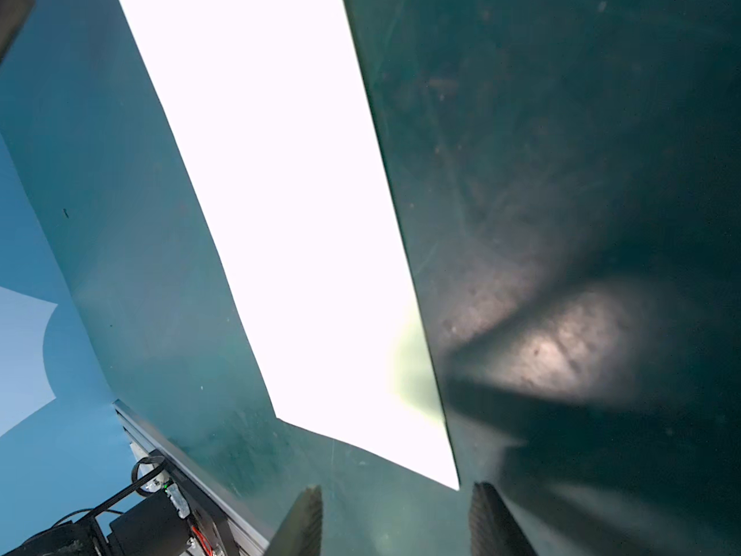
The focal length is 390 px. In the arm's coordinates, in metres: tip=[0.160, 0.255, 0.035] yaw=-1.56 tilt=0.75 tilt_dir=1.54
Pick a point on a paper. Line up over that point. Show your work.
Paper: pixel (242, 39)
Where the gripper would land: (439, 448)
Gap right in the image ≈ -0.072 m
Gap up in the image ≈ 0.100 m
Image right, in the arm's axes = (cos(yaw), sin(yaw)) = (cos(-1.56), sin(-1.56)) = (0.011, -1.000)
Image up, in the arm's axes = (-sin(yaw), cos(yaw)) = (1.000, 0.011)
Move = gap right × image right + gap up × image up = -0.072 × (0.011, -1.000) + 0.100 × (1.000, 0.011) = (0.099, 0.073) m
New position = tip + move = (0.160, 0.255) + (0.099, 0.073) = (0.259, 0.328) m
Length of the move = √(0.099² + 0.073²) = 0.123 m
Lined up before moving (within 0.02 m)? 0.123 ≥ 0.02, so no
